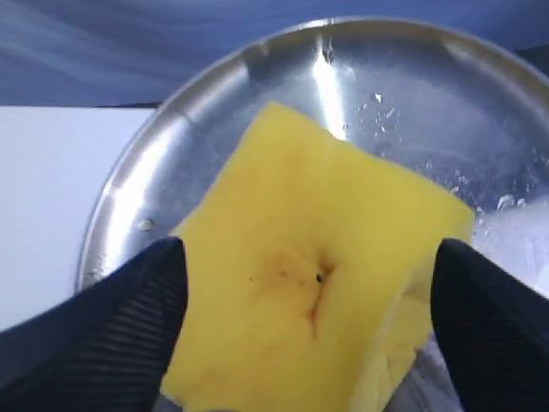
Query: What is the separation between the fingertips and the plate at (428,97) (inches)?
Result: 6.8
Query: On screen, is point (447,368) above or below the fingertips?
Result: below
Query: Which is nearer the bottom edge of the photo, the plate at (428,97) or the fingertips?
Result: the fingertips
